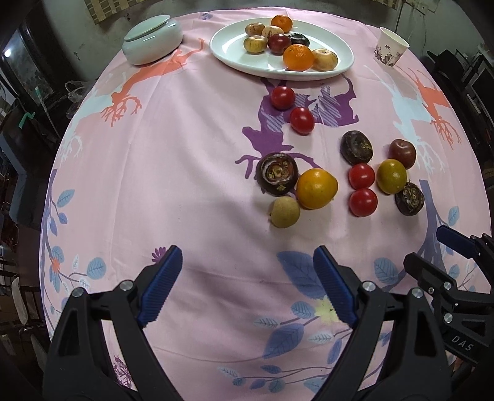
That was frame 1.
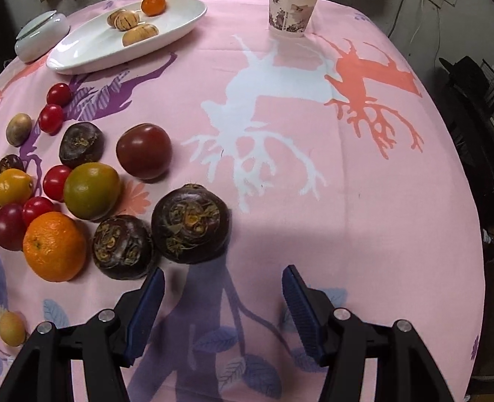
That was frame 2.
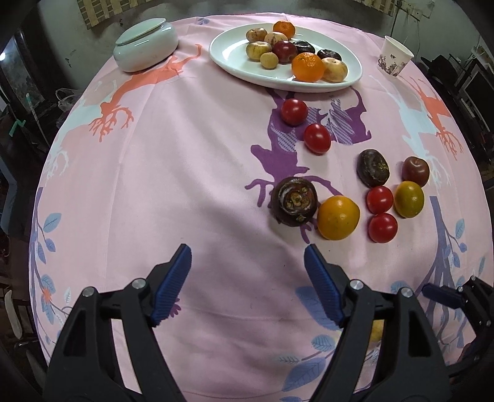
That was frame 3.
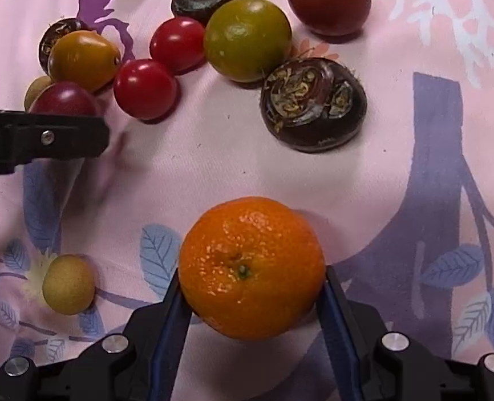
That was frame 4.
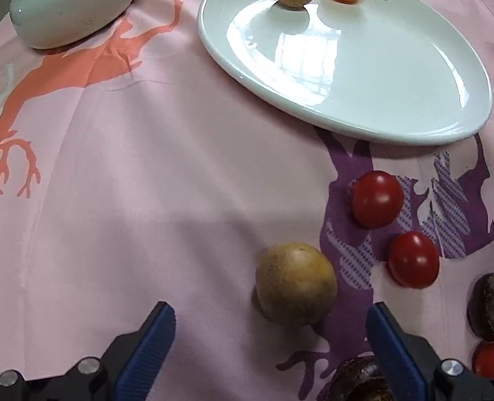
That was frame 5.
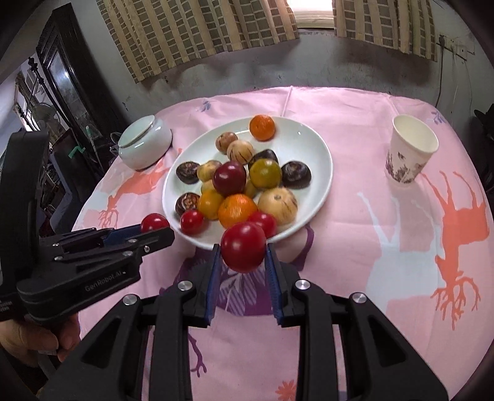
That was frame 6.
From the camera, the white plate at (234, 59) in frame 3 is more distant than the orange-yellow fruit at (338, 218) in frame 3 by 11 cm.
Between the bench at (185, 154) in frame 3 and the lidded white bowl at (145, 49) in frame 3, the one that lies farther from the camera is the lidded white bowl.
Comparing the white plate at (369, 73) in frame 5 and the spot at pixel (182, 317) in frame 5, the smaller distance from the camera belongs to the spot at pixel (182, 317) in frame 5.
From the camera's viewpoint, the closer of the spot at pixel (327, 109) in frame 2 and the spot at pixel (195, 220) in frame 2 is the spot at pixel (195, 220) in frame 2.
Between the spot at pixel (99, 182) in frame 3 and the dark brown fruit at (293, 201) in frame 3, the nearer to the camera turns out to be the dark brown fruit at (293, 201) in frame 3.
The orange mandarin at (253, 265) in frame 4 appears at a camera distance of 9 cm.
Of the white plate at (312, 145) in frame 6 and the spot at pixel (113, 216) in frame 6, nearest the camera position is the white plate at (312, 145) in frame 6.
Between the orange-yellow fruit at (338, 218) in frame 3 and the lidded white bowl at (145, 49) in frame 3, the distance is 39 cm.
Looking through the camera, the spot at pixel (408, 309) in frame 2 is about 12 cm away.
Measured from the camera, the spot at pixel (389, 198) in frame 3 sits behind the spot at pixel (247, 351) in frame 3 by 3 cm.
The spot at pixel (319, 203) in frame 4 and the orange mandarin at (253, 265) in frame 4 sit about 5 cm from each other.
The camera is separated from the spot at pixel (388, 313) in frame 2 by 12 cm.
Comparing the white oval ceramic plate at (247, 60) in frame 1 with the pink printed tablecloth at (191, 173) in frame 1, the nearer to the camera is the pink printed tablecloth.
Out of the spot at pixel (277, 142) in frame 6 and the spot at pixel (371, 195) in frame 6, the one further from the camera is the spot at pixel (277, 142) in frame 6.
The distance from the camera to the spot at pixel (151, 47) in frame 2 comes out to 20 cm.
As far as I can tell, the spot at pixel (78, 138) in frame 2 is 14 cm from the camera.
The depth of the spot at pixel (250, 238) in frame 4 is 10 cm.
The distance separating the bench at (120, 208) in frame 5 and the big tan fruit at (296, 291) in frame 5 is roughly 11 cm.
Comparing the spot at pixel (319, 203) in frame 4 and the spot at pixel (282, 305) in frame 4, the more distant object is the spot at pixel (319, 203) in frame 4.
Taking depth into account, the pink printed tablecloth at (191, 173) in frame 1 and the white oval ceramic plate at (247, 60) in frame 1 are 22 cm apart.
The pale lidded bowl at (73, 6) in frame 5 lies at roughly 20 cm from the camera.
